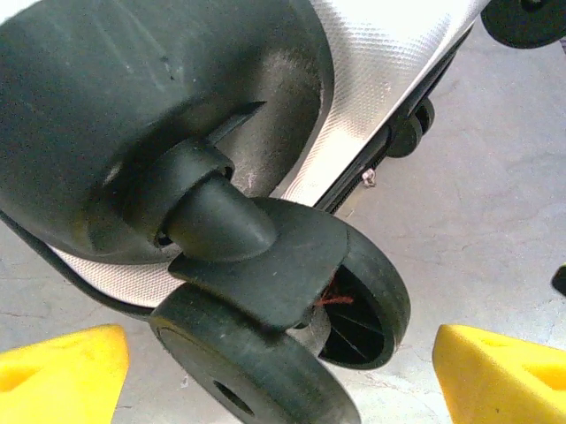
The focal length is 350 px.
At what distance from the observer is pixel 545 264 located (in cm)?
37.9

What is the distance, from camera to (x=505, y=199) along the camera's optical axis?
1.295 feet

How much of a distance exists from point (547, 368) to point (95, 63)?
0.345 feet

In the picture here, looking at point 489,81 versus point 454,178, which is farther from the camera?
point 489,81

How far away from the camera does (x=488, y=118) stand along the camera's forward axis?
432mm

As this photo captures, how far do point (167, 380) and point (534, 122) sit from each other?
0.527 m

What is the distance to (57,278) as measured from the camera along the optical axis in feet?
0.792

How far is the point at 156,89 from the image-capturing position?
67mm

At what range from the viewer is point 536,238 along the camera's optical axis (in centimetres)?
38.8

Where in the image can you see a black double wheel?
(291, 336)

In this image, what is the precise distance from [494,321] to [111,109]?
0.385 meters

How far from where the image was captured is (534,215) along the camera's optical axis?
0.400 m

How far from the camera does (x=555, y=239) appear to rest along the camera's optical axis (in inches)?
15.62

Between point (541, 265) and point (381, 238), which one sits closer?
point (381, 238)

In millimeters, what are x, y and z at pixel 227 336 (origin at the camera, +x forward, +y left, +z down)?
(72, 10, 26)

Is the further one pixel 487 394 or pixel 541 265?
pixel 541 265

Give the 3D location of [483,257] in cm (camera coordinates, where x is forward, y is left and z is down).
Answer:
(35.7, -21.3, 4.6)

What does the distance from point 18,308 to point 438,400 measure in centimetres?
33.0
